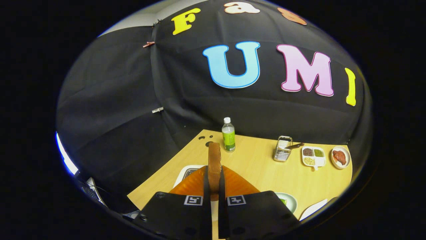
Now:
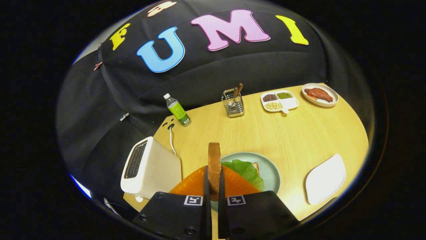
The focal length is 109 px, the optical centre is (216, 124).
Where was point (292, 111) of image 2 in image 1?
[319, 168]
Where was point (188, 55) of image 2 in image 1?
[259, 83]
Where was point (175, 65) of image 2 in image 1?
[242, 86]
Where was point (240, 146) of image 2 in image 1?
[277, 189]
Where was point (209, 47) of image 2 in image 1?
[283, 85]
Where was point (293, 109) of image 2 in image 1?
[320, 167]
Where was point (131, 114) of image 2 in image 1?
[165, 110]
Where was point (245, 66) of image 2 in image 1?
[301, 115]
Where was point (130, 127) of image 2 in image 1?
[159, 122]
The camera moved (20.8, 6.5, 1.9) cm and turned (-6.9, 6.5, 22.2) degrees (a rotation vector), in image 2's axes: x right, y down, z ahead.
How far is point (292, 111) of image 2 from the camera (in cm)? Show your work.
In image 1: (319, 168)
Lens distortion: too large to triangulate
Estimated depth ≈ 34.6 cm
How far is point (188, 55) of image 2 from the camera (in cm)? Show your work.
In image 1: (259, 83)
Lens distortion: too large to triangulate
Estimated depth ≈ 47.5 cm
